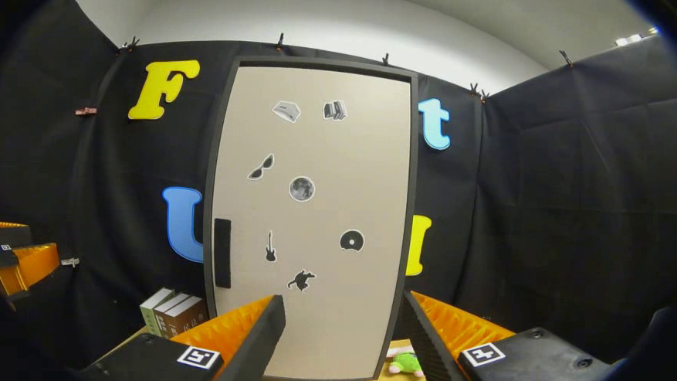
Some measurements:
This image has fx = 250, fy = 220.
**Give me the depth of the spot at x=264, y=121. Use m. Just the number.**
0.426

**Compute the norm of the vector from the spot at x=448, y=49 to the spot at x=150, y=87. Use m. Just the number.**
1.954

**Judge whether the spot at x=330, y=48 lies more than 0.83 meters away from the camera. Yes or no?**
Yes.

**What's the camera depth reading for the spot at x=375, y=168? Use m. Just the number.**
0.440

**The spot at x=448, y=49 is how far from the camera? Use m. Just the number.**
1.493

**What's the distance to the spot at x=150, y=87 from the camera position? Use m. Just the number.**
0.725

